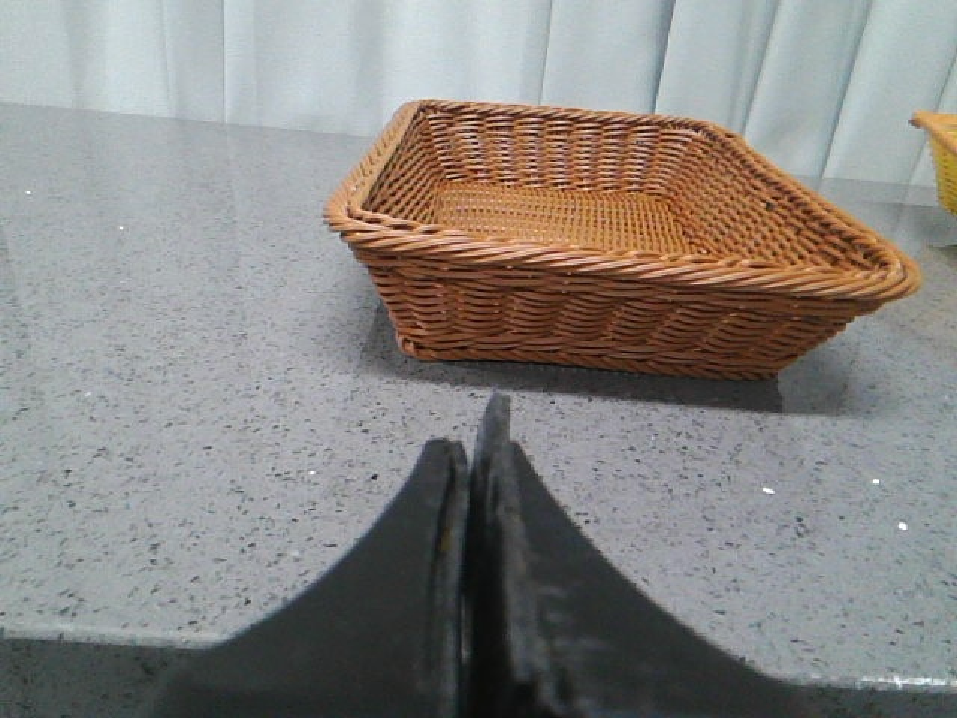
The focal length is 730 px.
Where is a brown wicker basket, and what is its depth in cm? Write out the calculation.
Position in the image: (598, 286)
Opposite edges: (327, 222), (910, 260)
Size in pixels = sqrt((910 - 327)^2 + (260 - 222)^2) = 584 px
Real size ≈ 23.8 cm
Depth = focal length * real size / size in pixels = 730 * 23.8 / 584 = 29.8 cm
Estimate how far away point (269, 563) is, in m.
0.210
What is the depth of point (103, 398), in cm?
27.9
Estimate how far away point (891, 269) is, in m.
0.292
